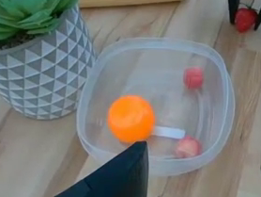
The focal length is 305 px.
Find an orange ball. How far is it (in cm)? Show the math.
Position in the image: (130, 117)
Endpoints: (107, 119), (154, 119)
Apparent span = 154 - 107 = 47 px
Real span ≈ 5.2 cm
Depth = focal length * real span / apparent span = 305 * 5.2 / 47 = 33.7 cm
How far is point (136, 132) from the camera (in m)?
0.331
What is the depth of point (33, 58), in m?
0.300
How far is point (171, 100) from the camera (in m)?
0.396
